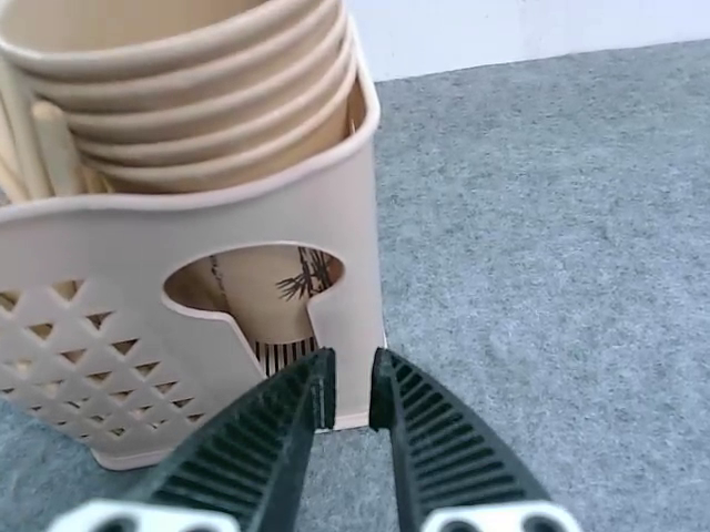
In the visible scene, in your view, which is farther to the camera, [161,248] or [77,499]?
[77,499]

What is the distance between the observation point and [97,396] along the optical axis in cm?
17.3

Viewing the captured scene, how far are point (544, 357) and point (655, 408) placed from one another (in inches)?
2.02

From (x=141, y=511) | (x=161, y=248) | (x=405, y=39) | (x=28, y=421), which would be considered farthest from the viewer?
(x=405, y=39)

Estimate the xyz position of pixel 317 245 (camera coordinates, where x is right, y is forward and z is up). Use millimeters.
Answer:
(-13, 124, 5)

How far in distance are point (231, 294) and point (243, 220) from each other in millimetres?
43

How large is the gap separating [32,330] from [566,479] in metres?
0.20

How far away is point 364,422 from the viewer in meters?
0.23

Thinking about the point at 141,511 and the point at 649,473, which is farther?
the point at 649,473

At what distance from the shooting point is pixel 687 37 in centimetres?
46.6

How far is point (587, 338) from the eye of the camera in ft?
0.83

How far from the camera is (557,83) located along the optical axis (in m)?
0.43

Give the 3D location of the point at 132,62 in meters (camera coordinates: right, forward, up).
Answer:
(-0.040, 0.084, 0.034)

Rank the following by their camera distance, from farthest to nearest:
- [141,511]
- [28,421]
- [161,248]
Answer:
[28,421] > [161,248] > [141,511]

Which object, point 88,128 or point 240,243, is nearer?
point 88,128

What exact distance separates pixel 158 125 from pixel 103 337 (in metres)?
0.08

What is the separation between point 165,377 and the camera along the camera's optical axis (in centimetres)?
17.0

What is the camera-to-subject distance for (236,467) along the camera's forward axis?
8.7cm

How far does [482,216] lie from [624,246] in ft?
0.28

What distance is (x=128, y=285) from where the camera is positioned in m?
0.13

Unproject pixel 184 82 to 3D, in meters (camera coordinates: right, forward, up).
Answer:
(-0.032, 0.088, 0.032)

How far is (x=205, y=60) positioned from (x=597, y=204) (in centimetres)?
29.5

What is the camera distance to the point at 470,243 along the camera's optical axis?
308mm
